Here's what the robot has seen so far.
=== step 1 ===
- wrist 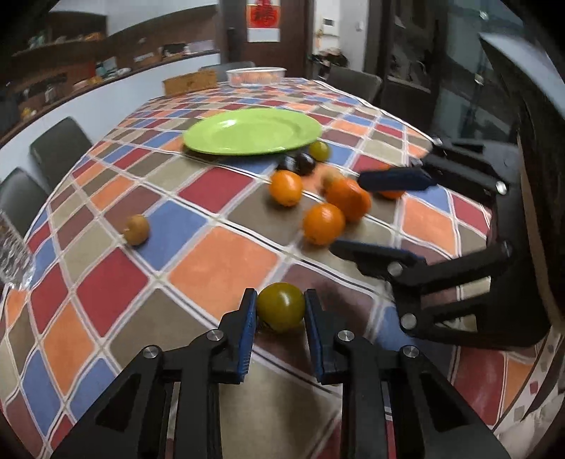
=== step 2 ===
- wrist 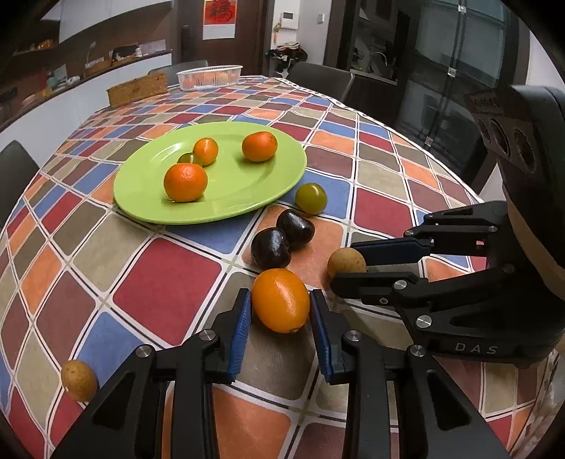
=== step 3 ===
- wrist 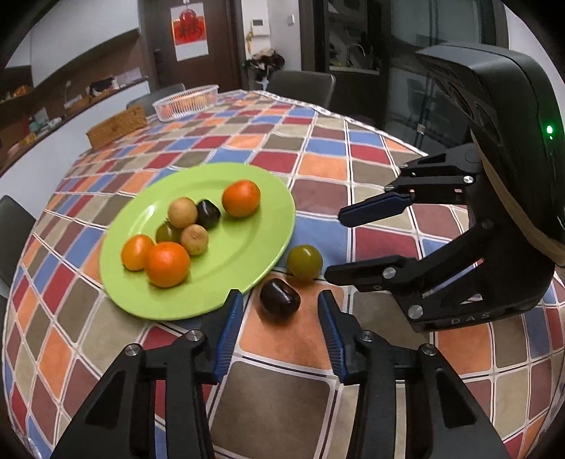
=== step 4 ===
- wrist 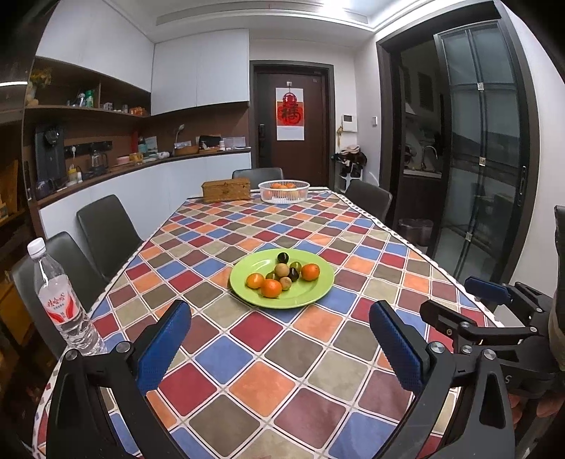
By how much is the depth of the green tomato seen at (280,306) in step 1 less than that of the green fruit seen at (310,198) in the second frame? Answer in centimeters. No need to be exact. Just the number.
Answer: 7
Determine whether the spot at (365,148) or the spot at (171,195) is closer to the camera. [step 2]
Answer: spot at (171,195)
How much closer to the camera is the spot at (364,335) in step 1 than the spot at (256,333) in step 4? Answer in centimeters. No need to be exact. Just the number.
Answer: 21
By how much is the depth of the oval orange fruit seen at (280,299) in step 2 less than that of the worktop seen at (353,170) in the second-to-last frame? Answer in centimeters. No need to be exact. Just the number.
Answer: 18
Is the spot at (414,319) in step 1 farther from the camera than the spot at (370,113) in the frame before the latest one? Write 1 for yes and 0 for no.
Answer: 0
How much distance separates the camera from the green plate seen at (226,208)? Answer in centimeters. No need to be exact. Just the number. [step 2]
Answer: 16
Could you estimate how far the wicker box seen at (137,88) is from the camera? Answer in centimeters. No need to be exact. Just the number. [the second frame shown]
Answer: 55
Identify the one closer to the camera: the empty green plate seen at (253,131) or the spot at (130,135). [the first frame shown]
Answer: empty green plate seen at (253,131)
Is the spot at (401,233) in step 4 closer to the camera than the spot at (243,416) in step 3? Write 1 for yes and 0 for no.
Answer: 0
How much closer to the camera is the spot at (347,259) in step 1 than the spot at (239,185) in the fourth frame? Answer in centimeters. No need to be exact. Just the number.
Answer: 96
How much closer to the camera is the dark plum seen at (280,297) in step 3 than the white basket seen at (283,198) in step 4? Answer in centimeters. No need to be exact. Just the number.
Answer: 86
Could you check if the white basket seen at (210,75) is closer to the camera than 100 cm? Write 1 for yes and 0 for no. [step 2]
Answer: 1
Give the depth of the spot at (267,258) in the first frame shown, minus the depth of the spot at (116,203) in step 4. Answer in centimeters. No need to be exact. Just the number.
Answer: -81
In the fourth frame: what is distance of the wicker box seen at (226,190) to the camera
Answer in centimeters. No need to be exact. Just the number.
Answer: 108
